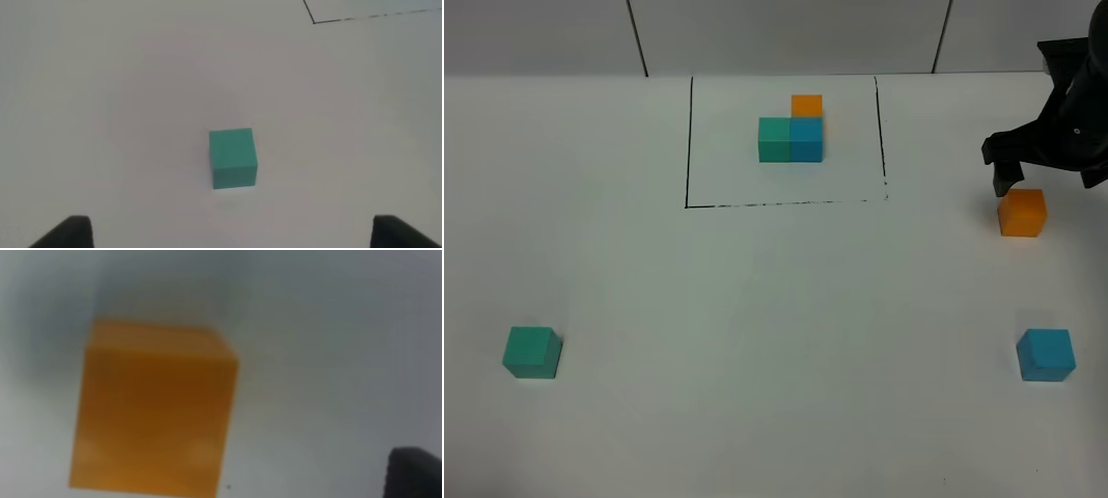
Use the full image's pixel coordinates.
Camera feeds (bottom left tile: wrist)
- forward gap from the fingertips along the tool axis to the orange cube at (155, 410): 4cm
